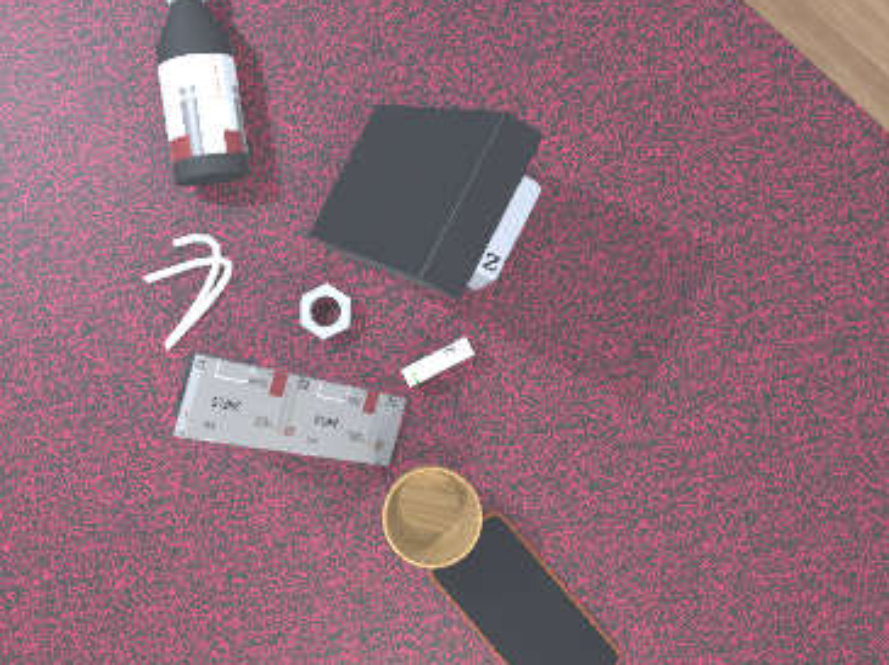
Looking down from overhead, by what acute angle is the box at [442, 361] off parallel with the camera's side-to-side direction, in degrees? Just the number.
27

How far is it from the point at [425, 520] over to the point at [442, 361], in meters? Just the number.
0.13

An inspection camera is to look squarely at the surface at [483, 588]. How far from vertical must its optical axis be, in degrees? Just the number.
0

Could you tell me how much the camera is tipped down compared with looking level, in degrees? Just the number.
87

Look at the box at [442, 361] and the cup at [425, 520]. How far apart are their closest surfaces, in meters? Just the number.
0.06

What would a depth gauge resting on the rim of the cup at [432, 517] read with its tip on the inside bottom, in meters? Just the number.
0.07

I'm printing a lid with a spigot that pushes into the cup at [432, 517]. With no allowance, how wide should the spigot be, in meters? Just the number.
0.07

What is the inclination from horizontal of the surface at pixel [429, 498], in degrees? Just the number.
0

